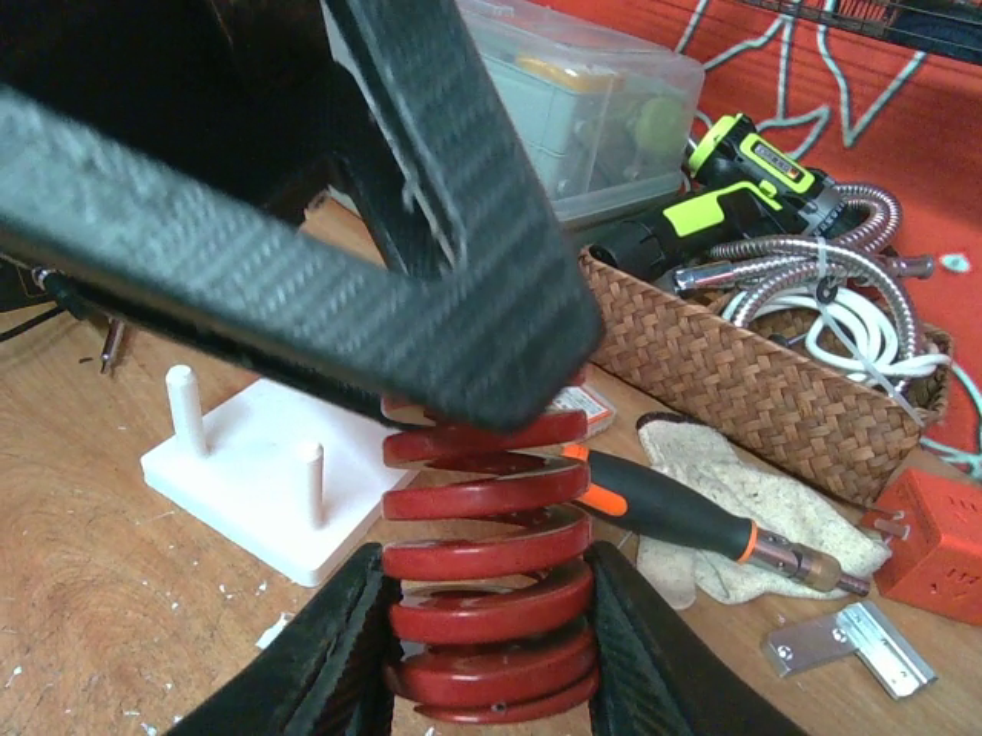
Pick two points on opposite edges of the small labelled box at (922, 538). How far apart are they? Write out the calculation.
True span ≈ 7.9 cm
Endpoints: (922, 471), (922, 607)
Span in the image = 607 - 471 = 136 px
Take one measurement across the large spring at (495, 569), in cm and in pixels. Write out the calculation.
True span ≈ 2.6 cm
Endpoints: (389, 575), (586, 565)
Span in the image = √((586 - 389)² + (575 - 565)²) = 197 px
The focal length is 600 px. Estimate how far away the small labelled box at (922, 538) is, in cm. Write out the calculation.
Distance from the camera = focal length · true span / span in the image = 600 · 7.9 / 136 = 34.9 cm
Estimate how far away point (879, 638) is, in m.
0.31
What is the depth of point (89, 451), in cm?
33.2
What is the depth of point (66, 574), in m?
0.28
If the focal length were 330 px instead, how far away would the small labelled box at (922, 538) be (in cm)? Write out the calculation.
Distance from the camera = focal length · true span / span in the image = 330 · 7.9 / 136 = 19.2 cm
